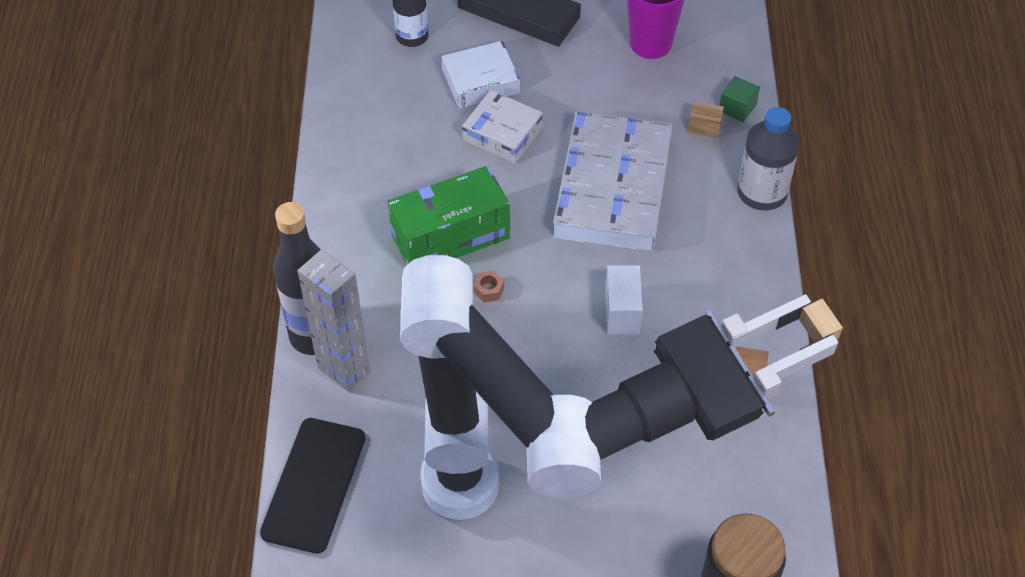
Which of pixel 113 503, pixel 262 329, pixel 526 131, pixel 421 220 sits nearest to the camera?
pixel 421 220

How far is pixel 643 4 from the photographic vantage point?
1.927m

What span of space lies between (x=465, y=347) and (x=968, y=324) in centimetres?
160.7

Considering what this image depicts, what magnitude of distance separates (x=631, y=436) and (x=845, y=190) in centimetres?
165.2

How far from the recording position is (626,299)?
1.736 meters

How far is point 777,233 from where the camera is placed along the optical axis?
1852 millimetres

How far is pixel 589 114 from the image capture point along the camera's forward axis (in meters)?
1.923

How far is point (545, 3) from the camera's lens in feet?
6.699

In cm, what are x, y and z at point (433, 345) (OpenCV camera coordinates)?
(-7.1, 5.2, 135.6)

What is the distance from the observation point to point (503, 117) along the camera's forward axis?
1.920m

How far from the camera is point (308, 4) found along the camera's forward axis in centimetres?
316.0

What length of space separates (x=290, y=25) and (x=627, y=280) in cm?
159.0

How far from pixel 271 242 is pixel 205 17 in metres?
0.614

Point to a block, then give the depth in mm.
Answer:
(705, 119), 1917 mm

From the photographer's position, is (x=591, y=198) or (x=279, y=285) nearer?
(x=279, y=285)

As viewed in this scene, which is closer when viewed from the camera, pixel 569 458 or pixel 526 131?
pixel 569 458

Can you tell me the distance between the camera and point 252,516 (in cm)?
248.4

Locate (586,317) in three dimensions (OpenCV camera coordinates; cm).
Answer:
(8.7, 3.4, 178.2)
